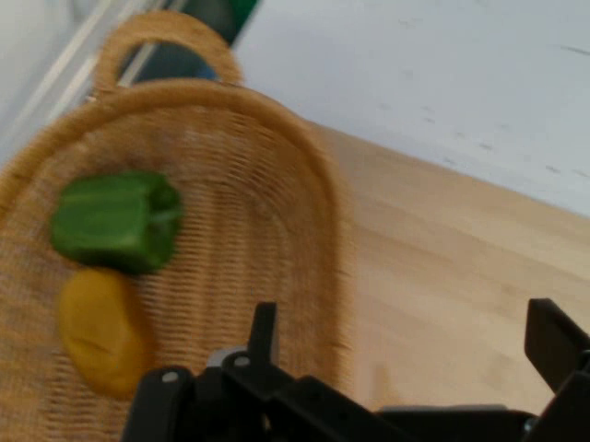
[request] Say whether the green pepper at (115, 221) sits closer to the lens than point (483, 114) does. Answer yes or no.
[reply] Yes
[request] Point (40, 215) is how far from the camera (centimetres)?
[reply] Maybe 40.4 cm.
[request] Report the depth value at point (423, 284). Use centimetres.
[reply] About 41.1 cm from the camera.
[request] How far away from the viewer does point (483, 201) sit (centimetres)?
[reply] 43.2 cm, roughly.
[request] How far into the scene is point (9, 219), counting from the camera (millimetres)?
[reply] 391 mm, roughly.
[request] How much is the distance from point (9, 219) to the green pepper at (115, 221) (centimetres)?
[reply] approx 8.1 cm
